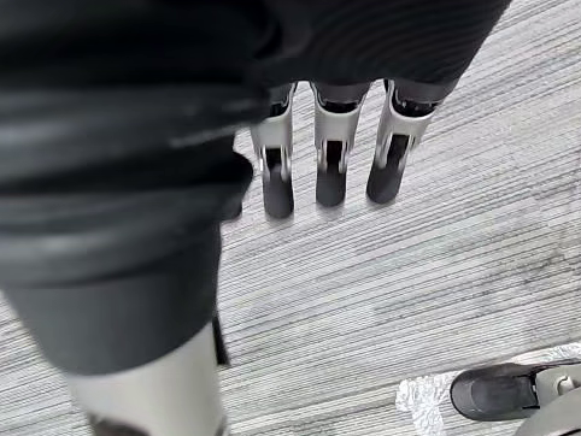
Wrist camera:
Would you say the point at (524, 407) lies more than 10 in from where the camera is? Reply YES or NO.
YES
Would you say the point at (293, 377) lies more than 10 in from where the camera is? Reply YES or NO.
YES
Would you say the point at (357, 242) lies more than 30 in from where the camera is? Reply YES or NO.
NO
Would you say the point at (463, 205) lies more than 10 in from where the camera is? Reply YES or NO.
YES
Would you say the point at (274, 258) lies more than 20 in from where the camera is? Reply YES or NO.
YES
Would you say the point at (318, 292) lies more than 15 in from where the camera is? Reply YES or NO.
YES
